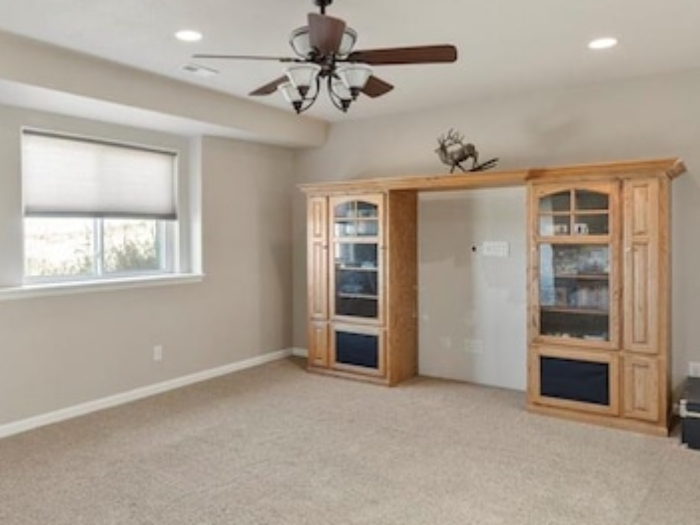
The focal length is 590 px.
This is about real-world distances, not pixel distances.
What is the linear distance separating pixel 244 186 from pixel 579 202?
3.21 m

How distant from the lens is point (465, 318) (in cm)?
574

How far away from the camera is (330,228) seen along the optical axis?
5860 mm

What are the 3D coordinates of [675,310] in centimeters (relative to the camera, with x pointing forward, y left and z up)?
(484, -248, -35)

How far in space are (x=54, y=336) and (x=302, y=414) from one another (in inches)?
79.0

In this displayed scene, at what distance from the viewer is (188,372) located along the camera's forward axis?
554cm

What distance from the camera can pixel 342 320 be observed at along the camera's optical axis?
5842 millimetres

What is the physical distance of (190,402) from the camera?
491 centimetres

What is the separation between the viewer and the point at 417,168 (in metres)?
5.89

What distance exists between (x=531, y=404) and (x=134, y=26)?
3.96 m

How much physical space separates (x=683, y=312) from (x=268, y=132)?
3801 mm

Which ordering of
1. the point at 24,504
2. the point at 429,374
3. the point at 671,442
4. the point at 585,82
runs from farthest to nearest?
the point at 429,374
the point at 585,82
the point at 671,442
the point at 24,504

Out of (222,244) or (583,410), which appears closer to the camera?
(583,410)

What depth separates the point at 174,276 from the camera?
536cm

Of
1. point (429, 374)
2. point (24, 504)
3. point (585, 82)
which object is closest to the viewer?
point (24, 504)

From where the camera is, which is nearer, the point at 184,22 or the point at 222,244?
the point at 184,22

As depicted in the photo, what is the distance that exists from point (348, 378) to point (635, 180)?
3.00 meters

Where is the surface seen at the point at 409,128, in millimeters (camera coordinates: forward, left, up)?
(5918, -578, 1349)

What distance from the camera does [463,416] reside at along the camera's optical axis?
4714 mm

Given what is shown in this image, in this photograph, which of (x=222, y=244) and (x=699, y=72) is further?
(x=222, y=244)

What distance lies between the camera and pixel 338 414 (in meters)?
4.68

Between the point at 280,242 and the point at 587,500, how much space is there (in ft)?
13.5

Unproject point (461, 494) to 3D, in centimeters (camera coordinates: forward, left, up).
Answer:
(335, -59, -125)
